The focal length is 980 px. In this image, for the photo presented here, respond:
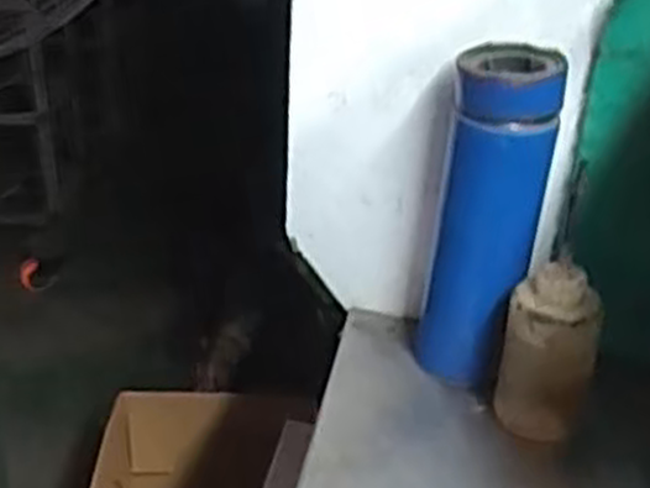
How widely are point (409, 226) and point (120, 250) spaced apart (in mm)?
1435

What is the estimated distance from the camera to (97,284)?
2.01m

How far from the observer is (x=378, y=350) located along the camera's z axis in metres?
0.71

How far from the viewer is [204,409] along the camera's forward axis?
121.7cm

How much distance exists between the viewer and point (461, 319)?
0.67 meters

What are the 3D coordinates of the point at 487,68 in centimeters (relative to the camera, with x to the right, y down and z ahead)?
(9.5, -10.4, 59.5)

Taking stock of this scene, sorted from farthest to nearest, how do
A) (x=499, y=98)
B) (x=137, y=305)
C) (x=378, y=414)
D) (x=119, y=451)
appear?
1. (x=137, y=305)
2. (x=119, y=451)
3. (x=378, y=414)
4. (x=499, y=98)

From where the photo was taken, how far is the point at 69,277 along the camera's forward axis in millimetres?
2009

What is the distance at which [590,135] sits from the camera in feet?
2.10

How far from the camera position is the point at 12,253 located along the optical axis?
201.7 centimetres

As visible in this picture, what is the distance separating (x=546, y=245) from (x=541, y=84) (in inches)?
4.42

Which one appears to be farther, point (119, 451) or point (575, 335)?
point (119, 451)

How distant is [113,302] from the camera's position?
1972 mm

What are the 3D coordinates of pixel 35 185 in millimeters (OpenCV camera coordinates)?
(-603, -121, 2001)

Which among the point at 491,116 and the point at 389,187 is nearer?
the point at 491,116

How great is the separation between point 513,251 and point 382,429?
14.3cm

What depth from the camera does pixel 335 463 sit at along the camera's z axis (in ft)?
2.01

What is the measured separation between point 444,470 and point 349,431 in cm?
6.5

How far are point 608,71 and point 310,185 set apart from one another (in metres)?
0.21

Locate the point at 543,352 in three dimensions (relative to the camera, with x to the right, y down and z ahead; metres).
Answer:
(0.129, 0.065, 0.600)

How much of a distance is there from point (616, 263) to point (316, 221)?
0.21 meters

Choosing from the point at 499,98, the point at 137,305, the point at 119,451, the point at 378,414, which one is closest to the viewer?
the point at 499,98

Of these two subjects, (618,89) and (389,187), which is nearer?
(618,89)
